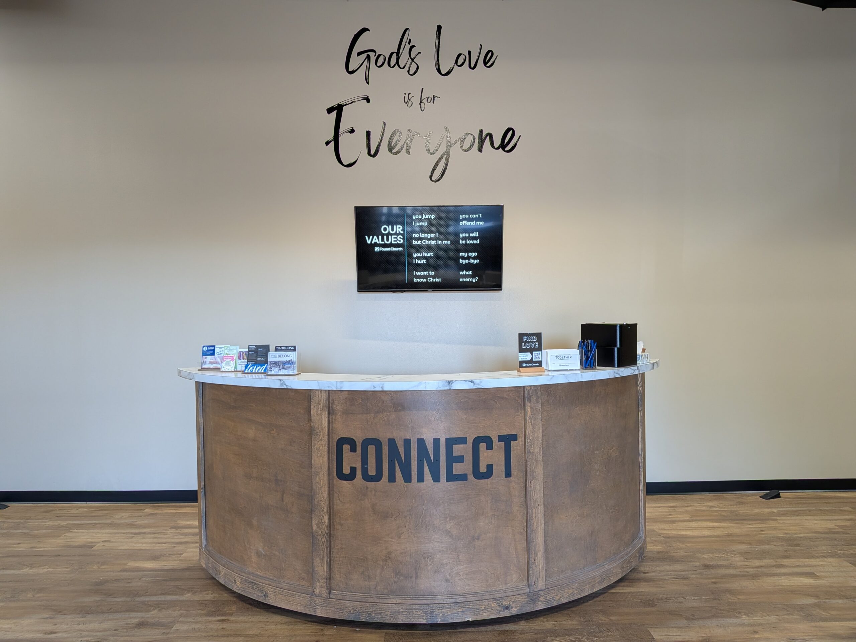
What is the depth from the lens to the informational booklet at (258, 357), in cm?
309.6
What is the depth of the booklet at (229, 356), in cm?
322.0
